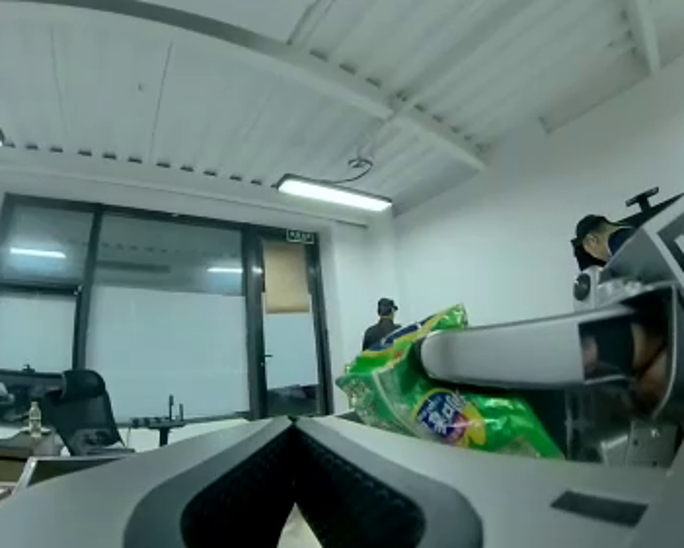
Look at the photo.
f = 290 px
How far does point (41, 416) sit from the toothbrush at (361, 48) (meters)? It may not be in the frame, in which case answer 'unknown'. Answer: unknown
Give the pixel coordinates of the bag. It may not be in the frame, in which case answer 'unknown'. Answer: (447, 400)
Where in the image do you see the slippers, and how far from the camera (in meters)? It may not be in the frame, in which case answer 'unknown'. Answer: unknown
